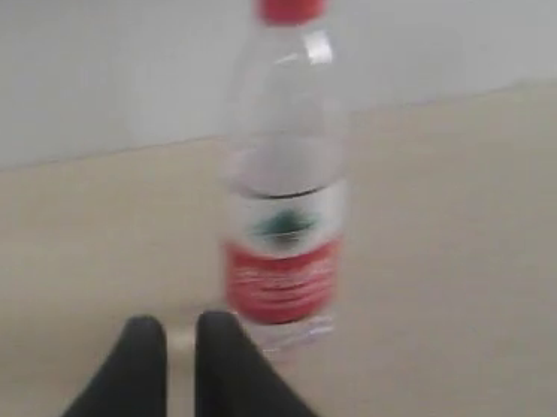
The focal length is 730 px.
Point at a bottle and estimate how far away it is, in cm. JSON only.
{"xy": [287, 171], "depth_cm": 36.9}
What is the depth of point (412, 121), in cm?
65.7
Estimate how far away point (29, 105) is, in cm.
63.6
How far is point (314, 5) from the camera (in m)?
0.333
